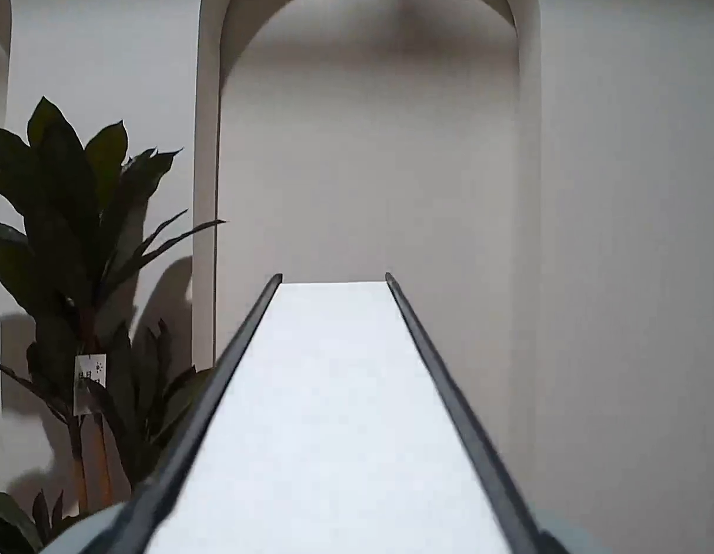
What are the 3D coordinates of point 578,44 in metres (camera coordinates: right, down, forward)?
(0.516, -0.544, 1.317)

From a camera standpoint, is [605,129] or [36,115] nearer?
[36,115]

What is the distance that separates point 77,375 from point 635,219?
1272 millimetres

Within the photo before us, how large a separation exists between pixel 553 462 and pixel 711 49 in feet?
3.46

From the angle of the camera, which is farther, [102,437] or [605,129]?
[605,129]

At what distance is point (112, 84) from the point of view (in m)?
1.33

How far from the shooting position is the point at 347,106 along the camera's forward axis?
151.1cm

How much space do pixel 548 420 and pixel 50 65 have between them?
1459 mm

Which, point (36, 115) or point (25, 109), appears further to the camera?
point (25, 109)

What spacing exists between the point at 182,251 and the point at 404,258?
22.06 inches

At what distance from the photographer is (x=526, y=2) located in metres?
1.40

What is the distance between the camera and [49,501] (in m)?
1.31

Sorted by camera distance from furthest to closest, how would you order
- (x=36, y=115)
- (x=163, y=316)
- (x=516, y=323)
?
(x=516, y=323) → (x=163, y=316) → (x=36, y=115)

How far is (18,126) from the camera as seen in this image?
4.355 ft

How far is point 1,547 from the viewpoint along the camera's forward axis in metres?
1.05

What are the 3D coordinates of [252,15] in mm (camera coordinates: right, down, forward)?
(-276, -706, 1521)

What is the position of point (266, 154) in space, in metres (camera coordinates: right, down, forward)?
(-0.238, -0.328, 1.514)

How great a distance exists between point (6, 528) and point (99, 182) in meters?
0.74

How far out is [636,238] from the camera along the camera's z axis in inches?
51.30

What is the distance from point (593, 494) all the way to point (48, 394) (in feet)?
4.11

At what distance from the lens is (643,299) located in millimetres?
1299

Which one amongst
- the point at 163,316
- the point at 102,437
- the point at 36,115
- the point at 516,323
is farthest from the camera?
the point at 516,323

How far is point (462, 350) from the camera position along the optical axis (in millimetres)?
1487
